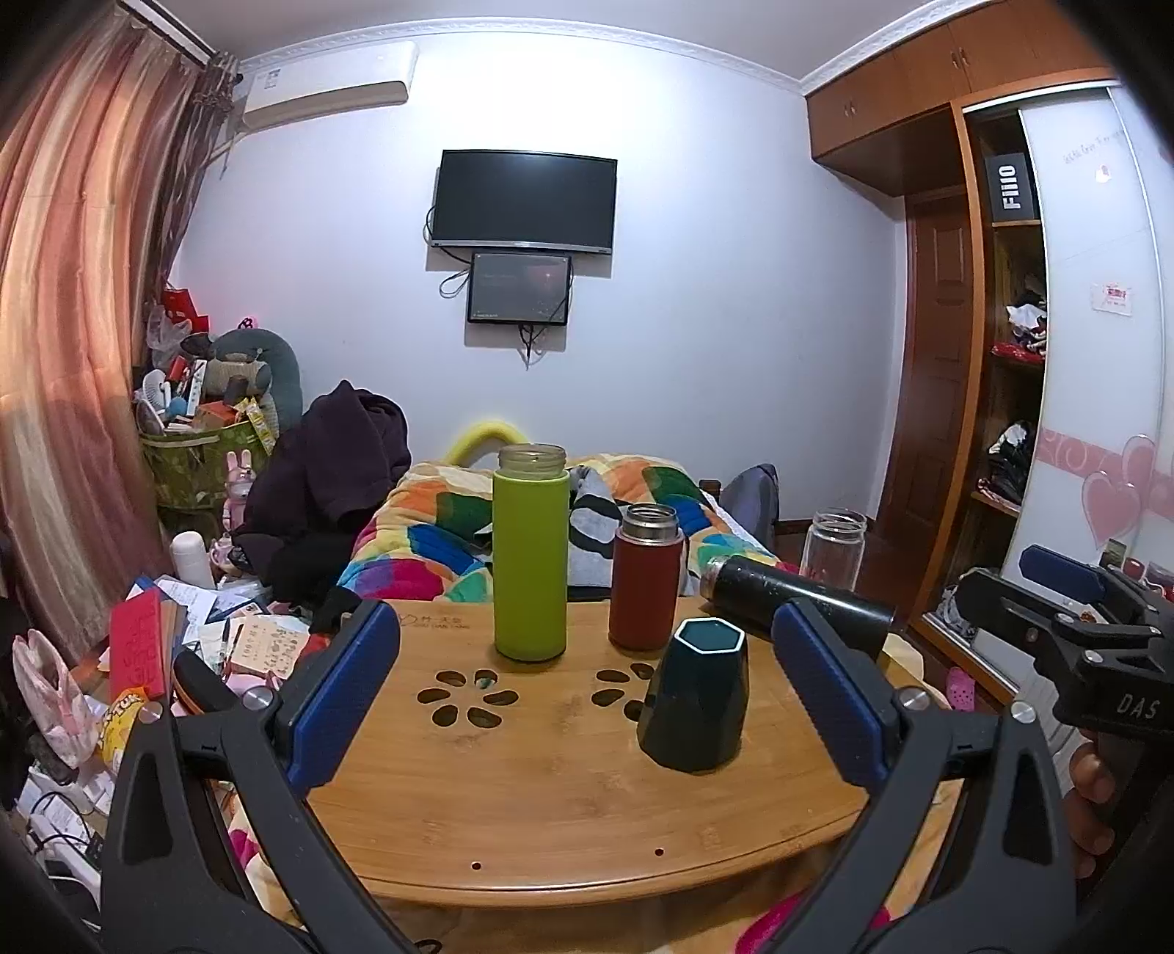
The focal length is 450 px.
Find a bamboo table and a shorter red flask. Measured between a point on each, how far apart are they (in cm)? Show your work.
Bamboo table: pixel (558, 800), depth: about 22.1 cm
Shorter red flask: pixel (646, 578), depth: about 37.8 cm
Gap in the image plane: about 12.8 cm
Depth gap = 37.8 - 22.1 = 15.7 cm
Total distance = sqrt(gap in the image plane^2 + depth gap^2) = sqrt(12.8^2 + 15.7^2) = 20.3 cm
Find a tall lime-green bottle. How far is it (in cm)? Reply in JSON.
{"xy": [530, 552], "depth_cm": 35.2}
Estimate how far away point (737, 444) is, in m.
2.104
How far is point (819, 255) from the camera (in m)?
1.909
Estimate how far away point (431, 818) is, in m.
0.195
